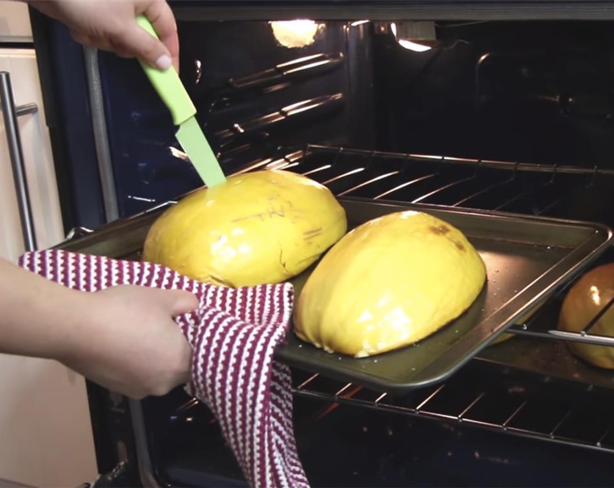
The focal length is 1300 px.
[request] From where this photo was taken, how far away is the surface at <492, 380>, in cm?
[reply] About 159 cm.
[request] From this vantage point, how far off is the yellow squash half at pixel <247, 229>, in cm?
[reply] Depth: 133 cm.
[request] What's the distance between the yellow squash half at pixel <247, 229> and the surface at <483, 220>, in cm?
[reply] Close to 27 cm.
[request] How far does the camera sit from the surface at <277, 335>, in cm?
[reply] Close to 116 cm.
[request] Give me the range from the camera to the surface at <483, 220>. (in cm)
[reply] Approximately 142 cm.
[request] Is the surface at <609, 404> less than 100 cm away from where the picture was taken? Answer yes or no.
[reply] No.
